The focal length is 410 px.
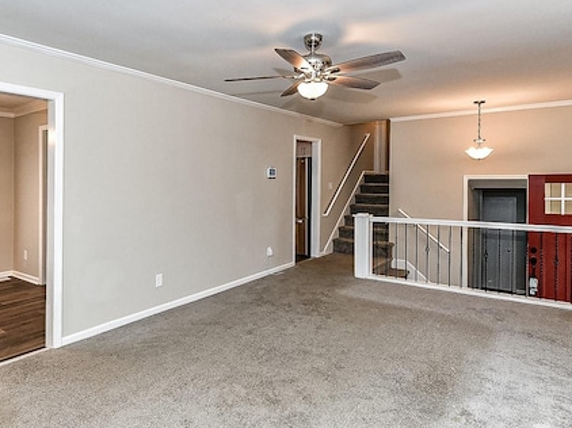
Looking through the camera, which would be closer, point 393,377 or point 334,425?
point 334,425

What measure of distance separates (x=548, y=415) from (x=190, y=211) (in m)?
3.55

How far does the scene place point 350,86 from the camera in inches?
130

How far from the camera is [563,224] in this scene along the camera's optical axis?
20.4ft

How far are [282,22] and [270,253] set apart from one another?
13.1 feet

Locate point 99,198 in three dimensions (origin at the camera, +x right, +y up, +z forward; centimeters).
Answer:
(-176, 15, 373)

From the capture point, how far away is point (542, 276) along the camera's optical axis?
254 inches

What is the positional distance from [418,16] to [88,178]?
297 centimetres

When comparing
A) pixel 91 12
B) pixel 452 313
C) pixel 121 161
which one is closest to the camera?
pixel 91 12

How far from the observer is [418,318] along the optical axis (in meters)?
4.50

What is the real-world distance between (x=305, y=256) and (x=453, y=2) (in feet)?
18.0

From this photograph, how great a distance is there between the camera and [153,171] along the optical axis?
167 inches

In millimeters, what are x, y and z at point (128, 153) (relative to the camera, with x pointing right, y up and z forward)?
(-1584, 605, 3957)

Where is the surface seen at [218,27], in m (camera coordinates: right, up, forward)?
(-0.48, 1.34, 2.83)

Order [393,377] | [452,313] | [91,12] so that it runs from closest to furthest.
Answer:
[91,12] < [393,377] < [452,313]

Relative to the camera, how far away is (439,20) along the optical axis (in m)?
2.84

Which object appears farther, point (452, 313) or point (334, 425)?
point (452, 313)

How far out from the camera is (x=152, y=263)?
4.33 meters

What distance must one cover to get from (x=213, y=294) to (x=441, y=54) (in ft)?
11.8

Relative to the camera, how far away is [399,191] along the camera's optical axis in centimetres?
750

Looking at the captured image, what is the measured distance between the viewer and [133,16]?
2.59 meters

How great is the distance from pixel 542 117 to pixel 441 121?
1337 millimetres

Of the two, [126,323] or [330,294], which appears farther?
[330,294]
